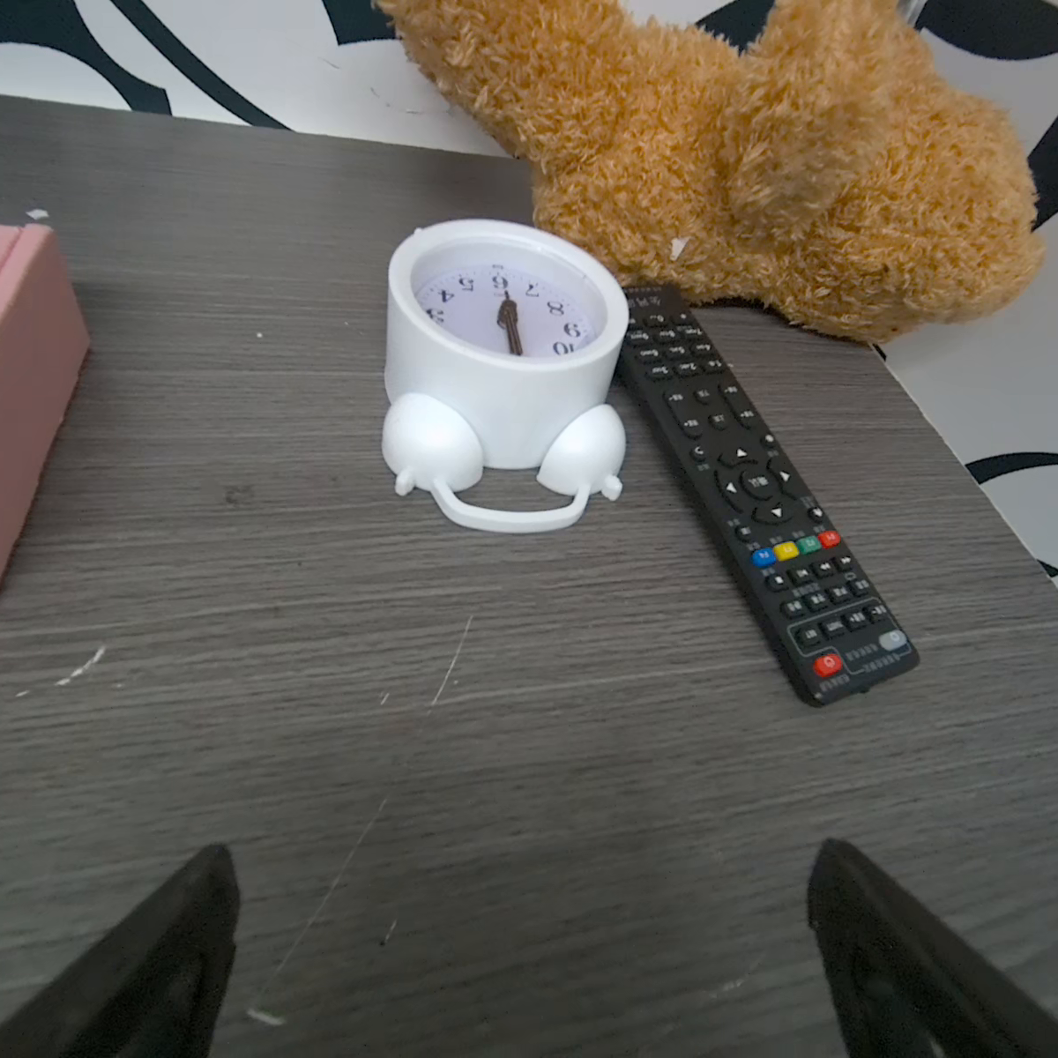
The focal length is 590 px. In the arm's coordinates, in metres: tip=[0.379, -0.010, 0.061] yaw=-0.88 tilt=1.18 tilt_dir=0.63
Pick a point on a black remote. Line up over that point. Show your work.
Black remote: at (755, 487)
Where the gripper would land: (508, 933)
Gap right in the image ≈ 0.084 m
Gap up in the image ≈ 0.129 m
Image right, in the arm's axes = (cos(yaw), sin(yaw)) = (cos(-0.88), sin(-0.88)) = (0.637, -0.771)
Image up, in the arm's axes = (-sin(yaw), cos(yaw)) = (0.771, 0.637)
Move = gap right · image right + gap up · image up = 0.084 · (0.637, -0.771) + 0.129 · (0.771, 0.637) = (0.153, 0.017) m
New position = tip + move = (0.379, -0.010) + (0.153, 0.017) = (0.532, 0.007) m
Distance to move = √(0.153² + 0.017²) = 0.154 m
Lined up before moving (within 0.02 m)? 0.154 ≥ 0.02, so no
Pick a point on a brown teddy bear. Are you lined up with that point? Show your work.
Brown teddy bear: at (728, 147)
Where the gripper would land: (508, 933)
Gap right in the image ≈ 0.069 m
Gap up in the image ≈ 0.234 m
Image right, in the arm's axes = (cos(yaw), sin(yaw)) = (cos(-0.88), sin(-0.88)) = (0.637, -0.771)
Image up, in the arm's axes = (-sin(yaw), cos(yaw)) = (0.771, 0.637)
Move = gap right · image right + gap up · image up = 0.069 · (0.637, -0.771) + 0.234 · (0.771, 0.637) = (0.224, 0.096) m
New position = tip + move = (0.379, -0.010) + (0.224, 0.096) = (0.603, 0.086) m
Distance to move = √(0.224² + 0.096²) = 0.244 m
Lined up (within 0.02 m)? 0.244 ≥ 0.02, so no
